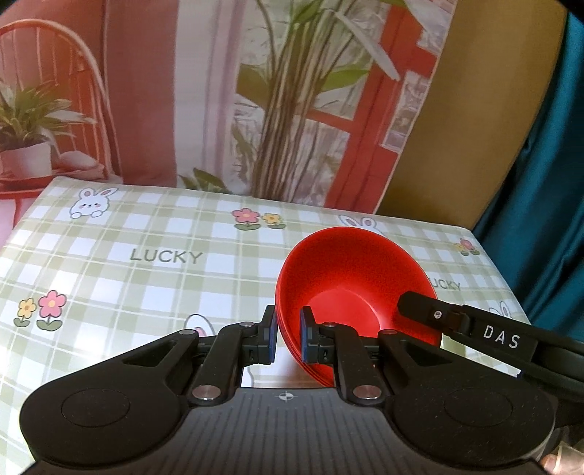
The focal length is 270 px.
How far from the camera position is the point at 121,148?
1.167 ft

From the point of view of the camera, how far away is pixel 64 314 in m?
0.20

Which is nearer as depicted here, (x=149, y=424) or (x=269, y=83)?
(x=149, y=424)

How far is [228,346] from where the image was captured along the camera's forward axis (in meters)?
0.08

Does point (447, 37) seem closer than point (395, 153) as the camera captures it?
Yes

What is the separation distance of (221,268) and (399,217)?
1.272 feet

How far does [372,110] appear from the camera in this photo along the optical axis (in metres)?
0.37

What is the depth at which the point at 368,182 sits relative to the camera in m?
0.47

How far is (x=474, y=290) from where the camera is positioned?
1.283ft

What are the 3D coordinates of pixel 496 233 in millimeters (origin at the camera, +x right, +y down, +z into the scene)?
(510, -20, 535)

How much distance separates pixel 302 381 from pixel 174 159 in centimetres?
36.8

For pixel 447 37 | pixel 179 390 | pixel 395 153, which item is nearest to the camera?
pixel 179 390

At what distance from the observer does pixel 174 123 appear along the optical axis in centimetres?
35.2

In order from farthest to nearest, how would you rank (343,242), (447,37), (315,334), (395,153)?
(395,153) > (447,37) > (343,242) > (315,334)

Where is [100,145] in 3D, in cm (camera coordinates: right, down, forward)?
(-30.6, -15.4, 33.9)

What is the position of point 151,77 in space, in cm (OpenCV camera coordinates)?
(-18.8, -22.1, 28.4)

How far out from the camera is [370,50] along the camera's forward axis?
0.29 metres

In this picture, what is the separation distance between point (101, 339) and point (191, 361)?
194mm

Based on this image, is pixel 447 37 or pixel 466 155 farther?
pixel 466 155

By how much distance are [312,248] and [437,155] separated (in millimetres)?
391

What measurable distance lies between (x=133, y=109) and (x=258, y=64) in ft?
0.62

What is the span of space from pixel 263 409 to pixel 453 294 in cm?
41.3

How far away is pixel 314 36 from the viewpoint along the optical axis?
276mm
